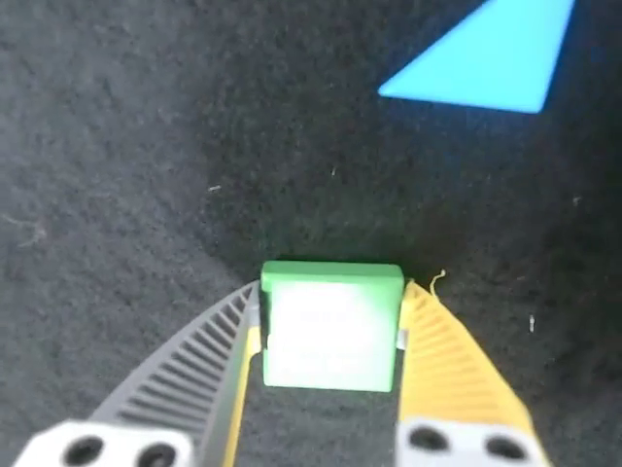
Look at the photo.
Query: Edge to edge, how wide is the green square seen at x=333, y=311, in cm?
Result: 3.3 centimeters.
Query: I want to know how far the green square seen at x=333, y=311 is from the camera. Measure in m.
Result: 0.111 meters.
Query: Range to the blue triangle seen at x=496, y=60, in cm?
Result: 9.3 centimeters.
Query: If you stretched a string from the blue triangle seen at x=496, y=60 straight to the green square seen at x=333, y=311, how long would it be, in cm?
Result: 6.7 centimeters.
